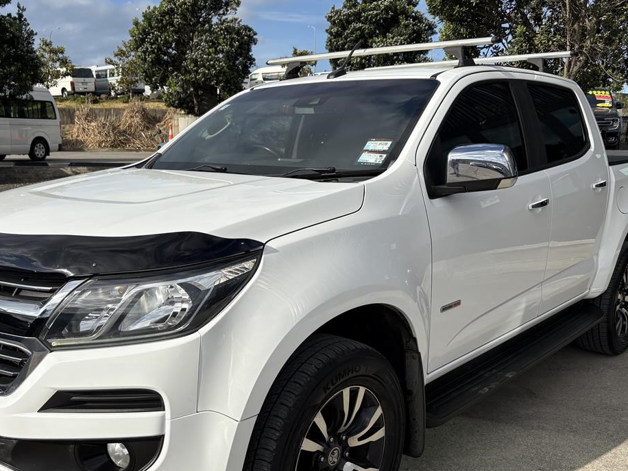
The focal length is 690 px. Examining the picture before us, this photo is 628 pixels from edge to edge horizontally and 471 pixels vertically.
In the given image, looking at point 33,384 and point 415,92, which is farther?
point 415,92

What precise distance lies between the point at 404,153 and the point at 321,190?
0.50 meters

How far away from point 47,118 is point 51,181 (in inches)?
680

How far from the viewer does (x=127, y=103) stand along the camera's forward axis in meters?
32.1

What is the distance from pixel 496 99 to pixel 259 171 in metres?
1.34

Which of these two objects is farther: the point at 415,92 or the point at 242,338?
the point at 415,92

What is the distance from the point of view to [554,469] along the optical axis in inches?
125

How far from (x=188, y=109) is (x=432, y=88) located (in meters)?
17.1

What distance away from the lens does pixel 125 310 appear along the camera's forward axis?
75.2 inches

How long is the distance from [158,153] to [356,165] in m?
1.37

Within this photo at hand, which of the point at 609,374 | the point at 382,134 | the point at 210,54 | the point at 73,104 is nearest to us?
the point at 382,134

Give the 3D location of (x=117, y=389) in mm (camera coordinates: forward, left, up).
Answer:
(1892, 553, -432)

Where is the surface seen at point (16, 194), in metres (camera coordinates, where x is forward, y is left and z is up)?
(2.76, 1.22, 0.17)

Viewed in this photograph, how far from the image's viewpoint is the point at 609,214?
438 cm

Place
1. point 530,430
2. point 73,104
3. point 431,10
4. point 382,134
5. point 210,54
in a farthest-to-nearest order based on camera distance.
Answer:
point 73,104, point 210,54, point 431,10, point 530,430, point 382,134

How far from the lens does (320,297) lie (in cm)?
217

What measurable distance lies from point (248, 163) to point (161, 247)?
132 centimetres

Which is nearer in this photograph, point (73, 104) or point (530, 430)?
point (530, 430)

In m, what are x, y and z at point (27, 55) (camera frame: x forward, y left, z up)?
(12.78, 5.38, 3.38)

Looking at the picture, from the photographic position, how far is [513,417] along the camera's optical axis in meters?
3.76

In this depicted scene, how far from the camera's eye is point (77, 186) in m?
2.87

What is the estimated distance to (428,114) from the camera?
9.94ft

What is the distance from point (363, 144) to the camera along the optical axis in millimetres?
3019
